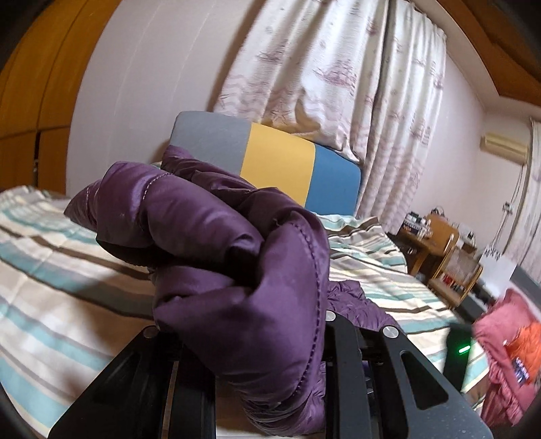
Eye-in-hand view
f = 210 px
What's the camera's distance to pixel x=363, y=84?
42.1 in
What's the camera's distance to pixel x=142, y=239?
3.1 in
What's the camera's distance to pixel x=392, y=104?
43.4 in
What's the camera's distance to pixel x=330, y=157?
46.0 in
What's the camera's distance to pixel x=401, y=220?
60.4 in
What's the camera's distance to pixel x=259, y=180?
40.8 in
